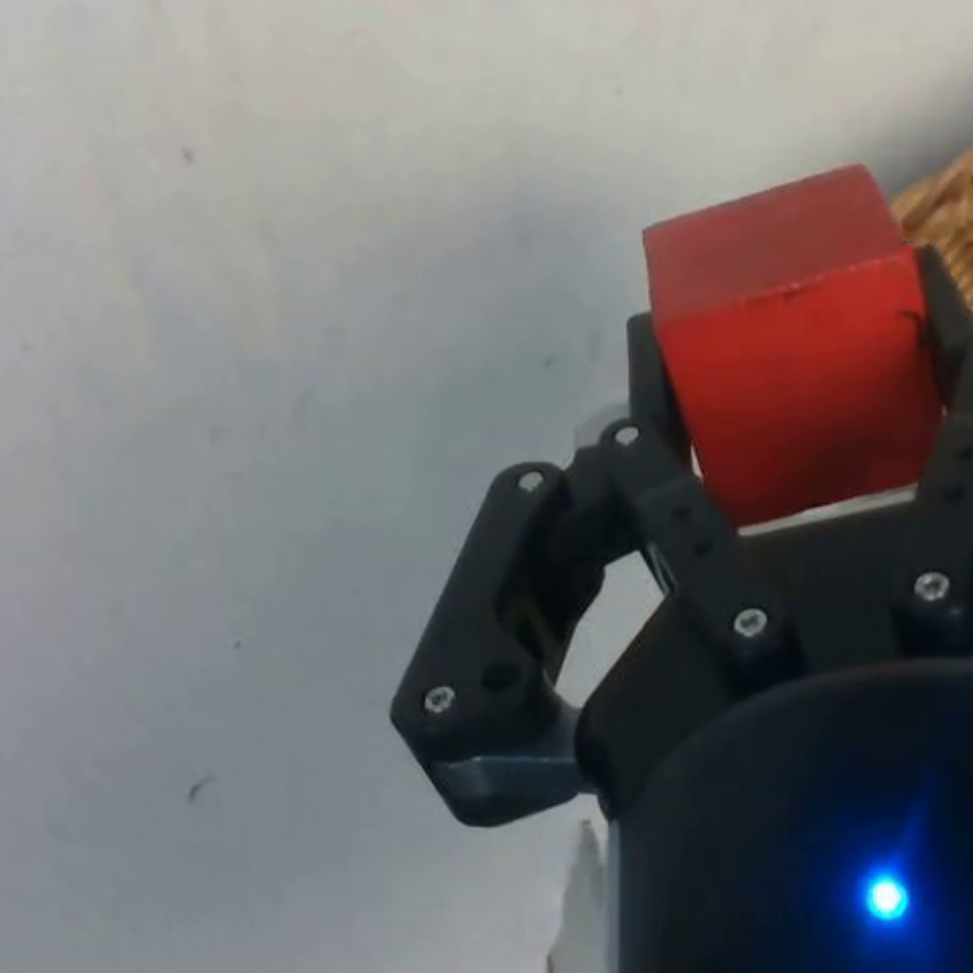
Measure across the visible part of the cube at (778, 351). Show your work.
Real size ≈ 4.2 cm
Edges: (671, 380), (928, 313)
Size in the image = √((928 − 671)² + (380 − 313)²) = 266 px
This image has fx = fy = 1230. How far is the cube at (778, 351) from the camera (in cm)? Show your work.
Depth = focal length × real size / size in the image = 1230 × 4.2 / 266 = 19.4 cm
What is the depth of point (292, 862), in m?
0.507
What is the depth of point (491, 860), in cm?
52.2
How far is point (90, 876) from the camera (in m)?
0.496
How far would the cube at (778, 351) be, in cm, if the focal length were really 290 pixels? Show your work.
Depth = focal length × real size / size in the image = 290 × 4.2 / 266 = 4.6 cm
